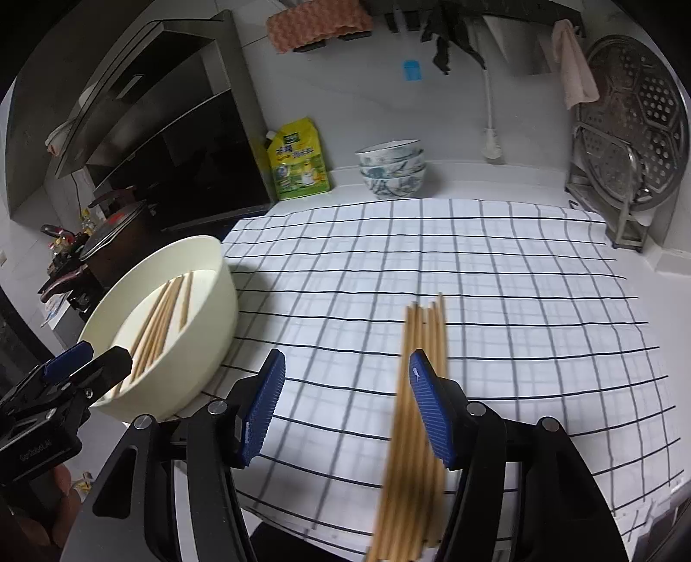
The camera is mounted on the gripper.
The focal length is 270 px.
The camera's distance to the bowl at 216,329 comes out to 0.239 meters.
The offset in depth of the spot at pixel 230,150 relative to the spot at pixel 413,404 is 0.283 meters.
As the crow flies, the spot at pixel 394,324 to the bowl at 216,329 is 0.176 meters.
The distance separating the spot at pixel 391,502 and the spot at pixel 461,120 is roughly 0.570 meters.
The nearer to the camera, of the spot at pixel 455,263 and the spot at pixel 286,86, is the spot at pixel 455,263.
Measured from the camera, the spot at pixel 461,120 is 0.392 meters away.
Of the pair the spot at pixel 394,324 and the spot at pixel 391,502, the one farther out is the spot at pixel 394,324.
